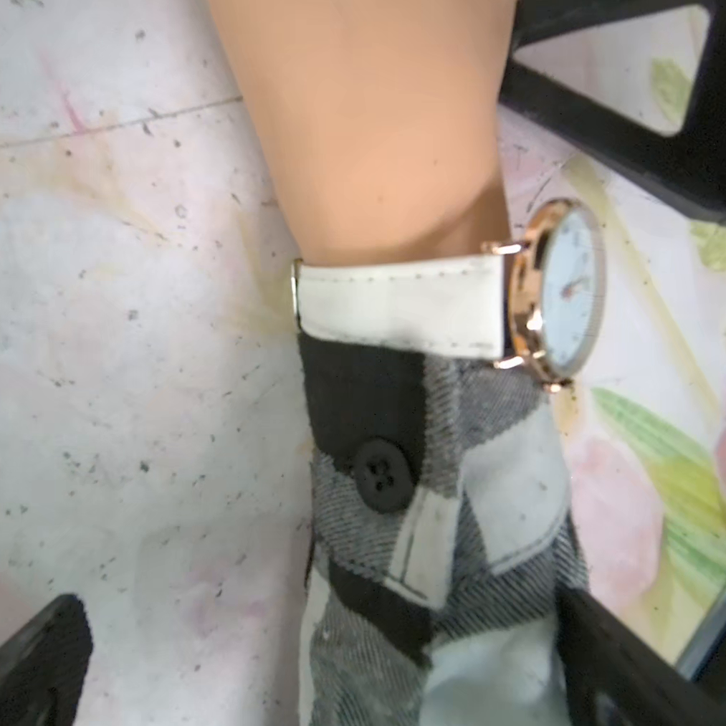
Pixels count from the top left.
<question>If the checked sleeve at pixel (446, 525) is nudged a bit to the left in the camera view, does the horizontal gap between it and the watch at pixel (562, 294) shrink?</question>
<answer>no</answer>
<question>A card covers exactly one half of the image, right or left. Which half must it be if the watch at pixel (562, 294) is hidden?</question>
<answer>right</answer>
